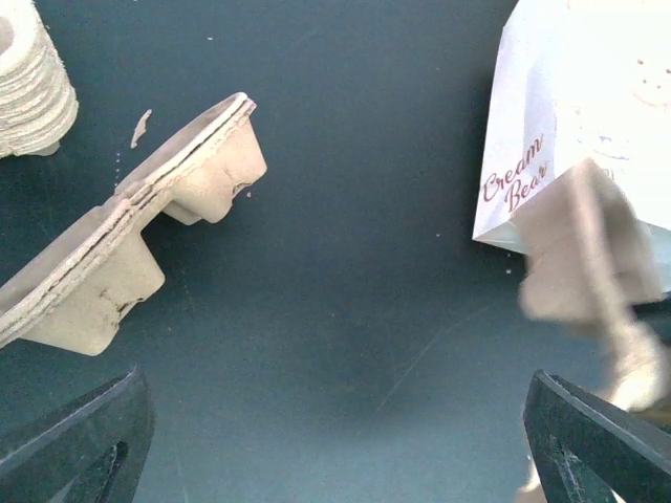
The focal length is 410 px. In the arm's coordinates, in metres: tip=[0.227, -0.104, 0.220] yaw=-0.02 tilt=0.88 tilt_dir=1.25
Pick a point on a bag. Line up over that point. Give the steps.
Bag: pixel (586, 126)
Spot straight below the gripper: (239, 410)
Offset right in the picture ≈ 0.222 m
Offset up in the picture ≈ 0.197 m
Picture right, in the arm's axes = (cos(yaw), sin(yaw)) = (cos(-0.02), sin(-0.02)) = (1.000, -0.020)
Picture up, in the arm's axes = (-sin(yaw), cos(yaw)) = (0.020, 1.000)
Move = offset right * picture right + offset up * picture up = 0.222 * (1.000, -0.020) + 0.197 * (0.020, 1.000) = (0.226, 0.193) m
Goal = tip + move = (0.227, -0.104) + (0.226, 0.193) = (0.453, 0.089) m
Distance to move = sqrt(0.226^2 + 0.193^2) = 0.297 m
Lined up before the move (within 0.02 m)? 0.297 >= 0.02, so no
